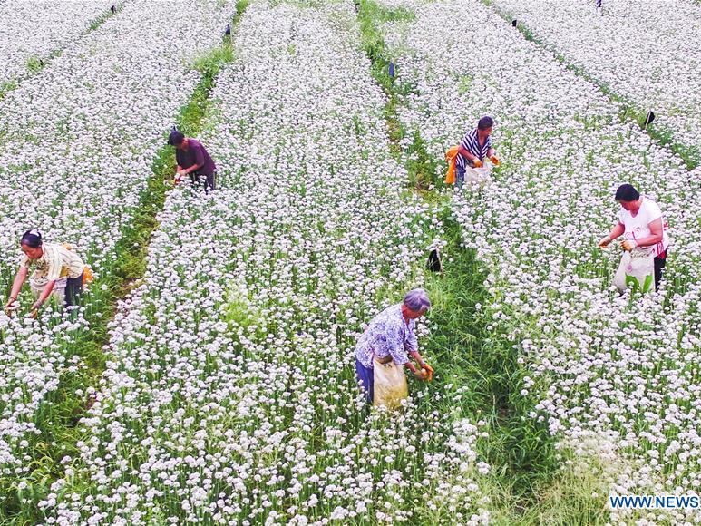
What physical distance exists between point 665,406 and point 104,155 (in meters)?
11.0

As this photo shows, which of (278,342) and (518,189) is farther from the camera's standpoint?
(518,189)

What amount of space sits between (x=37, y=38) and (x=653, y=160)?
2124 cm

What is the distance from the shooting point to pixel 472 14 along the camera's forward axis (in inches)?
1068

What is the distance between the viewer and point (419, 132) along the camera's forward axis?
15.0 meters

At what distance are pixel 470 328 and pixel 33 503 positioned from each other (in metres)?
5.48

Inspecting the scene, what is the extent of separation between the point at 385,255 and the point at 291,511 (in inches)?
193

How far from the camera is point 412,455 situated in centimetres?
636

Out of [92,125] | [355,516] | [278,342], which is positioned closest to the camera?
[355,516]

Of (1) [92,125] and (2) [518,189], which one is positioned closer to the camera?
(2) [518,189]

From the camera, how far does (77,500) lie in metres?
5.77

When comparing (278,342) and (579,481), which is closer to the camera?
(579,481)

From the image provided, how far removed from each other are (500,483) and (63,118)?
13134mm

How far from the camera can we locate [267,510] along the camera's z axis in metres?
5.85

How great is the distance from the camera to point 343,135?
14335 mm

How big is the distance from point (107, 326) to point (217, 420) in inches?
103

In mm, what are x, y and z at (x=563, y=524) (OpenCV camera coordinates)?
(1912, 2348, 5790)

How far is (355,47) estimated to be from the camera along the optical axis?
2300 centimetres

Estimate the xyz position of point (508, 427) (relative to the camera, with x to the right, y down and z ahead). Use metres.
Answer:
(1.72, 1.79, 7.02)

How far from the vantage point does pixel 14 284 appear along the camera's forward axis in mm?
8166

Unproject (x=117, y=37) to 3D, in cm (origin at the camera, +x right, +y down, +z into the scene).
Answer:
(-848, -820, 2332)

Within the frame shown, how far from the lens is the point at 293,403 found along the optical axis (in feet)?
23.4

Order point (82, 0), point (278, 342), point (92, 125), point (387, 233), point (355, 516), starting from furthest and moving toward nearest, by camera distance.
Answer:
1. point (82, 0)
2. point (92, 125)
3. point (387, 233)
4. point (278, 342)
5. point (355, 516)
